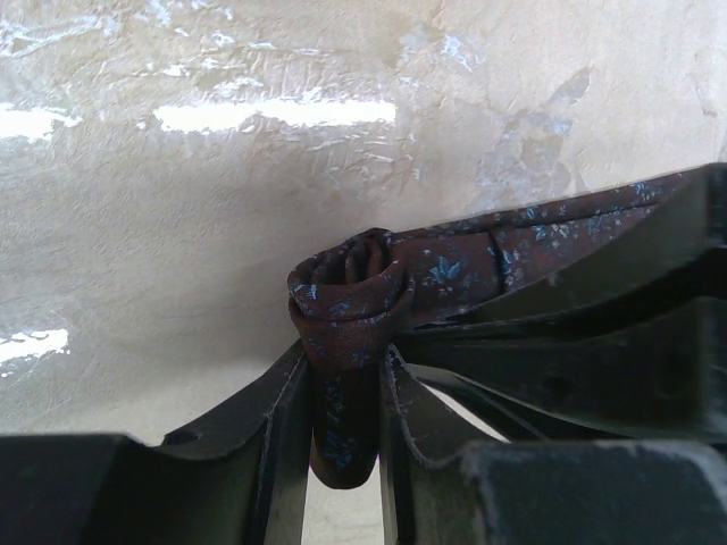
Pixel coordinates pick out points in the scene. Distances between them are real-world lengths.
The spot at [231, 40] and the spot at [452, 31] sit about 9.7 cm from each other.
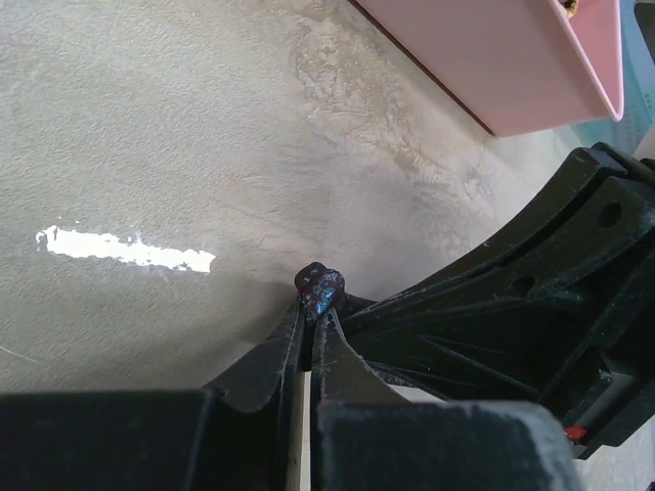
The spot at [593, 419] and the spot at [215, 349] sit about 13.3 cm from each other.
